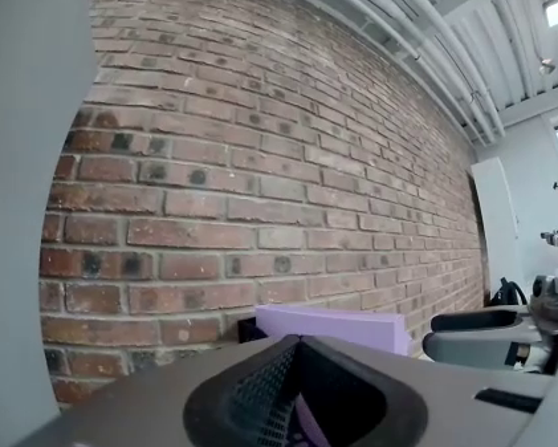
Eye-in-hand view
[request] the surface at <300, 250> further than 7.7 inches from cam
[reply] yes
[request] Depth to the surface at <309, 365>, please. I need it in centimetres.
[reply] 8.7 centimetres
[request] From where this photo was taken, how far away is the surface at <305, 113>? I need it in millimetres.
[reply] 566 millimetres
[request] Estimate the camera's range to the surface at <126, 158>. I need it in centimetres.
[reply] 34.5 centimetres
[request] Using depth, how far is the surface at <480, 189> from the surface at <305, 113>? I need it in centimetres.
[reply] 178.5 centimetres
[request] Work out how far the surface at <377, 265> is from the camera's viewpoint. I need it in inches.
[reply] 22.3 inches
